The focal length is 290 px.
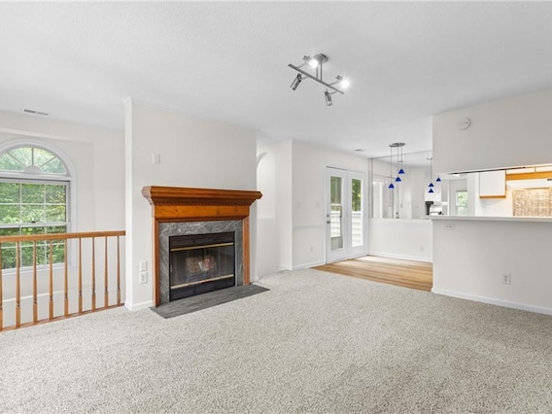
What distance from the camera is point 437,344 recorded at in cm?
250

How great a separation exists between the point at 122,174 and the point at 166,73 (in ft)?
8.67

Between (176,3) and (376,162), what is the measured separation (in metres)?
6.64

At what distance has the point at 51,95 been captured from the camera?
3214mm

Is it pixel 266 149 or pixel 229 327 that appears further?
pixel 266 149

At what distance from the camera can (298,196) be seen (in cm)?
554

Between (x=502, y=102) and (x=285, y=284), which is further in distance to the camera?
(x=285, y=284)

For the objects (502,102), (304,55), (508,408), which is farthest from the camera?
(502,102)

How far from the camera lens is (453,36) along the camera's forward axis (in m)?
2.14

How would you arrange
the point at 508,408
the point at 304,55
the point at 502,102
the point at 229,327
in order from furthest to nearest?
1. the point at 502,102
2. the point at 229,327
3. the point at 304,55
4. the point at 508,408

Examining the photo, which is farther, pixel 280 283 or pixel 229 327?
pixel 280 283

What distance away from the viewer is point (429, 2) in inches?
70.1

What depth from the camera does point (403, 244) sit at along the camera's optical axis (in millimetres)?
6849

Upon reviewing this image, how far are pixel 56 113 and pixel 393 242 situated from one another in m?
6.87

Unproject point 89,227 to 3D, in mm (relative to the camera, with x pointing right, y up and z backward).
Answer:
(-2889, -326, -4486)

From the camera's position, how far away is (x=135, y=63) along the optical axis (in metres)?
2.51

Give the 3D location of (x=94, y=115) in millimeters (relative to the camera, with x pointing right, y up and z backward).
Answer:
(-2463, 1246, -3929)

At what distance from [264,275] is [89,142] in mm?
3517

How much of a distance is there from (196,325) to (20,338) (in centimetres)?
154

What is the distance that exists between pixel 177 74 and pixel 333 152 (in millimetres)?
4237

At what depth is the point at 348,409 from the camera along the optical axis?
170 cm

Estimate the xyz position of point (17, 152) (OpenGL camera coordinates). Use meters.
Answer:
(-3.56, 0.76, -3.97)

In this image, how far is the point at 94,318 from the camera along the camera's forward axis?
10.1ft
